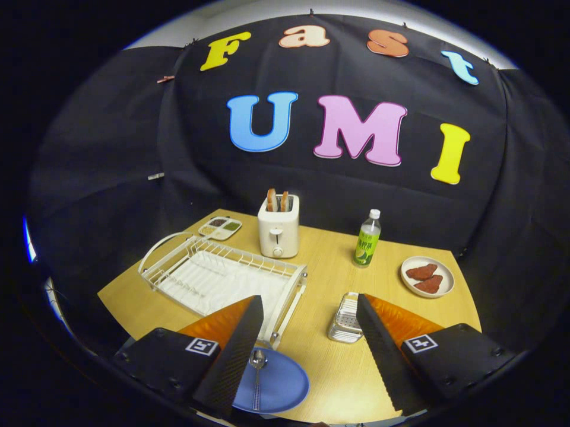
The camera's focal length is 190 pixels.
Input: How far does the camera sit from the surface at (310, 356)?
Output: 0.284 meters
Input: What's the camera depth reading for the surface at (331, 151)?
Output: 0.712 meters
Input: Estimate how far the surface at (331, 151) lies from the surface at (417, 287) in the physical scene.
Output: 0.630 meters
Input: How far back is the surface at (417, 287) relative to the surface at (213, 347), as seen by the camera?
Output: 0.361 meters
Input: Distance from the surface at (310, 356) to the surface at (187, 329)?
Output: 0.335 meters
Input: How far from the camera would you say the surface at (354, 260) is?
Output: 0.562 meters
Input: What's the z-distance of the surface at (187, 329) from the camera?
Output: 0.083 meters
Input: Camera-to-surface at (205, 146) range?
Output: 0.857 meters
